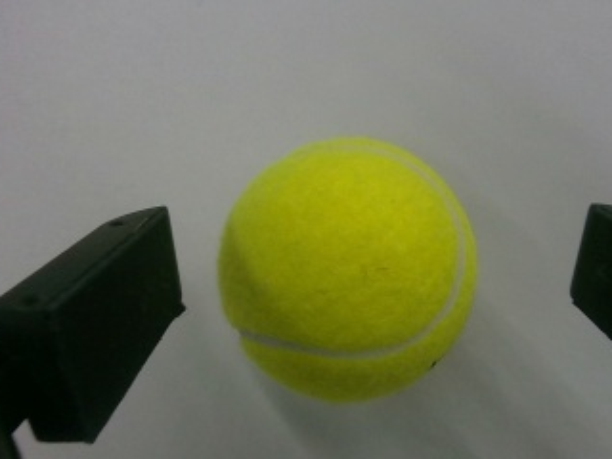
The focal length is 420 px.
[request] If you measured from the camera, would the point at (557, 215) or the point at (360, 102) be closer?
[reply] The point at (557, 215).
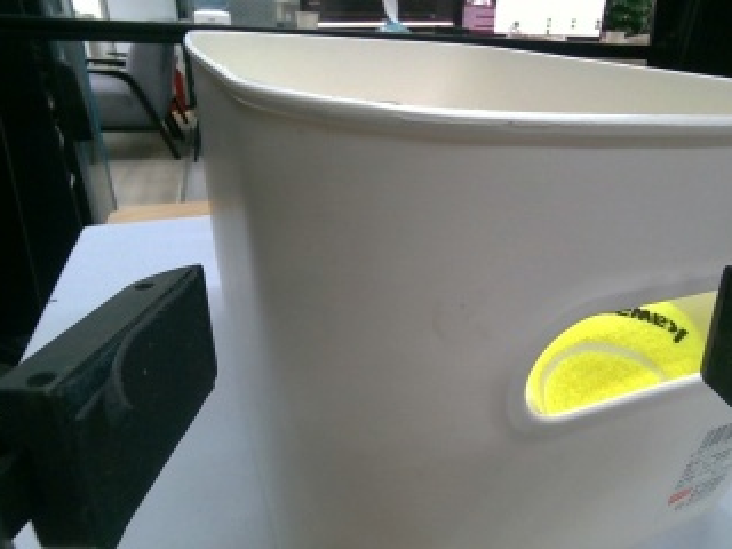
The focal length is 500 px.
[request] If you measured from the camera, would the point at (623, 161) or the point at (58, 184) be closer?
[reply] The point at (623, 161).
